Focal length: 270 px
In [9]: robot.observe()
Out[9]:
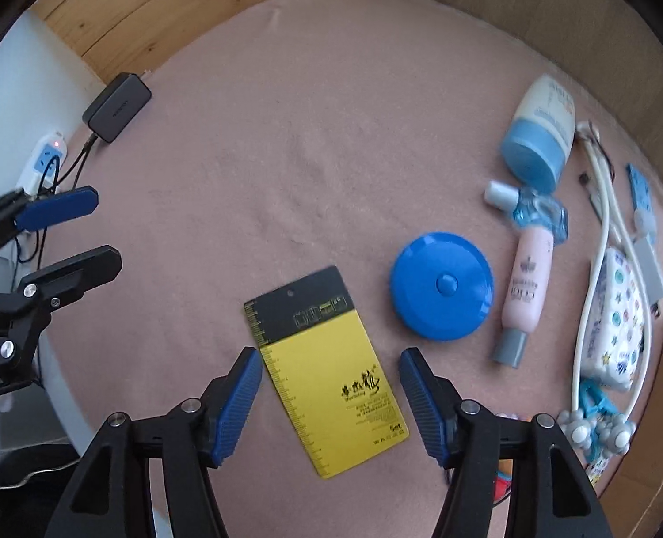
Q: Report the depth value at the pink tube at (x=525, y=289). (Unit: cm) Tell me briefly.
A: I'd estimate 10.7 centimetres.
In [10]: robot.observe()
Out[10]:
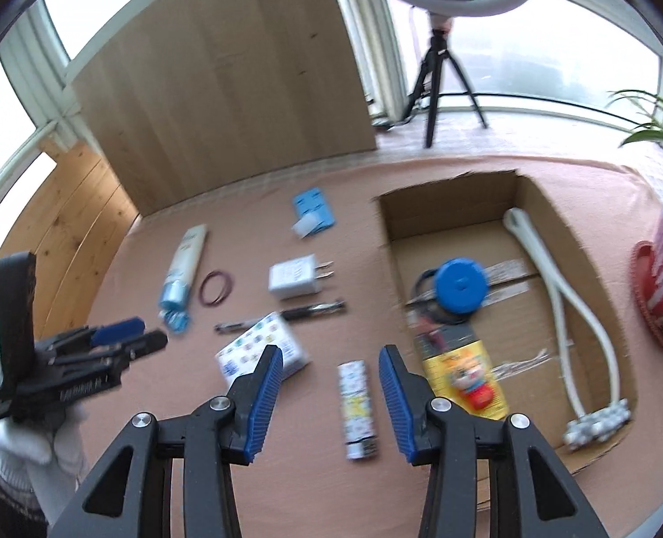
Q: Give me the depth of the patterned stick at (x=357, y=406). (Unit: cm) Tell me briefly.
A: The depth is 18.6 centimetres.
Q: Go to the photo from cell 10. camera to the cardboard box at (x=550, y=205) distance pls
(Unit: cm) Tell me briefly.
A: The depth is 18.0 centimetres.
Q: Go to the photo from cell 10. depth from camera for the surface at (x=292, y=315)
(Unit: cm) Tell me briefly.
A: 25.1 centimetres or so.
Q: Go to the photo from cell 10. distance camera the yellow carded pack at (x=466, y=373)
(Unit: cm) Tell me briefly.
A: I'd estimate 16.1 centimetres.
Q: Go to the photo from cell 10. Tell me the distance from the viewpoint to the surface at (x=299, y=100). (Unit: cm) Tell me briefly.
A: About 33.9 centimetres.
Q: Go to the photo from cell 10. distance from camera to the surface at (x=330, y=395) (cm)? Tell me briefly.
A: Around 20.6 centimetres.
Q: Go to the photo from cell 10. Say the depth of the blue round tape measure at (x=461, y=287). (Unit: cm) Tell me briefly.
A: Maybe 20.4 centimetres.
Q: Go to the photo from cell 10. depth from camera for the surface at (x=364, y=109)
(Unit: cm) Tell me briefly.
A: It's roughly 34.4 centimetres from the lens.
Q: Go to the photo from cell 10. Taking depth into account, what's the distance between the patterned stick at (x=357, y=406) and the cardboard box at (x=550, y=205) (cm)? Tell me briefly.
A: That's roughly 23.7 centimetres.
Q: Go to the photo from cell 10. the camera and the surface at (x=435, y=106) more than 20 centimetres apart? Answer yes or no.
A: yes
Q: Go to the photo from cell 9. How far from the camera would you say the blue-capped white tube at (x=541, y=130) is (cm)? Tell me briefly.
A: The blue-capped white tube at (x=541, y=130) sits about 11.1 centimetres away.
